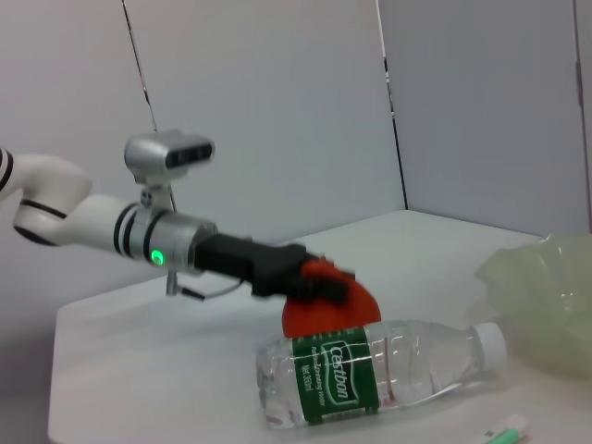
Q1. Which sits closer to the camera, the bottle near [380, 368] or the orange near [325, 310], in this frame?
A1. bottle

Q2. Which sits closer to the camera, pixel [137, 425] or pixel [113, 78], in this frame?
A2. pixel [137, 425]

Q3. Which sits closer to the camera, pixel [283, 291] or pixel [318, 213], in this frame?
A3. pixel [283, 291]

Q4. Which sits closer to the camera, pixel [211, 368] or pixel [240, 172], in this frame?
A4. pixel [211, 368]

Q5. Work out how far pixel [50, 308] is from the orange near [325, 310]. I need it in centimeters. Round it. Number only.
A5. 52

